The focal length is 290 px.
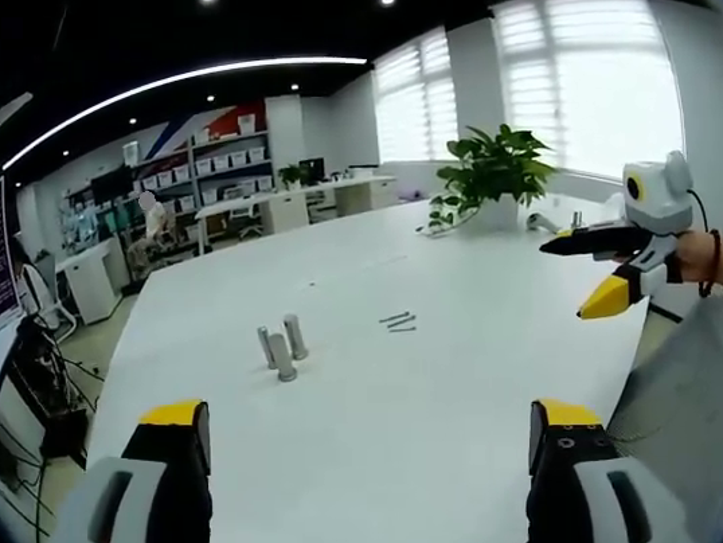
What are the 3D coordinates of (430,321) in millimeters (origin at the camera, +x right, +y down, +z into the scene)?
(110, 80, 439)

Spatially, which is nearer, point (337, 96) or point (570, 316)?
point (570, 316)

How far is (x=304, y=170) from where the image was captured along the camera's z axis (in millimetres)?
3403

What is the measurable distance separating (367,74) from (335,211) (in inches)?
97.02

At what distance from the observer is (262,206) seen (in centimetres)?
338.0

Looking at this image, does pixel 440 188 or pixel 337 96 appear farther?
pixel 337 96

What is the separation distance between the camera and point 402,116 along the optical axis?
3629 mm

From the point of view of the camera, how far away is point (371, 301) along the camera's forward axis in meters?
0.525

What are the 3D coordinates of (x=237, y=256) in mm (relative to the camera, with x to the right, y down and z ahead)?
(-428, -56, 918)

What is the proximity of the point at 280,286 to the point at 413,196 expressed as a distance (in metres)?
3.591

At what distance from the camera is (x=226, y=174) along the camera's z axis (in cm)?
449.4

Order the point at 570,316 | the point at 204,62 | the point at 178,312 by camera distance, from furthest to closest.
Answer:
the point at 204,62 → the point at 178,312 → the point at 570,316

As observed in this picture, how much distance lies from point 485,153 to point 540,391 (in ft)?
2.624

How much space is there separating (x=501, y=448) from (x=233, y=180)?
5.327 meters

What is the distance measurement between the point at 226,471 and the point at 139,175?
5510 millimetres

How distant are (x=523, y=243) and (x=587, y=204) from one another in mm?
1118

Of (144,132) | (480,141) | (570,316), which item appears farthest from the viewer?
(144,132)

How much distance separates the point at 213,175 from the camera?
4.385 meters

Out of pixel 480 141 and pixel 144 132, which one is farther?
pixel 144 132

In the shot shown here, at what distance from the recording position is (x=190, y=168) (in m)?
4.127

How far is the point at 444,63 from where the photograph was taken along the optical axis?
2.644 meters

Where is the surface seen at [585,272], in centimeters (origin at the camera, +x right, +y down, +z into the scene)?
(53.2, -0.4, 52.6)

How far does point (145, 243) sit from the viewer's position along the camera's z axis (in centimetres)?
322.6
